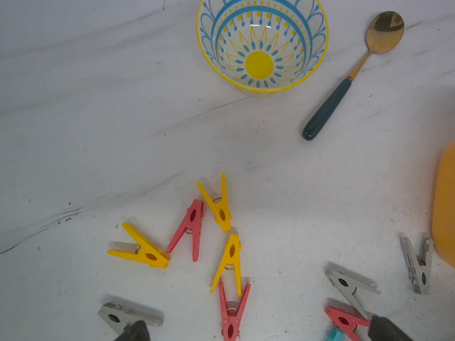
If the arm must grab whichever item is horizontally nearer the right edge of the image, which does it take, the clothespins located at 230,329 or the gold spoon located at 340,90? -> the gold spoon
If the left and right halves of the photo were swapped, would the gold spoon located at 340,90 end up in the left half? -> yes
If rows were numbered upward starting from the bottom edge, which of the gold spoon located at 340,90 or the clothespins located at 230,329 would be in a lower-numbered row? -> the clothespins
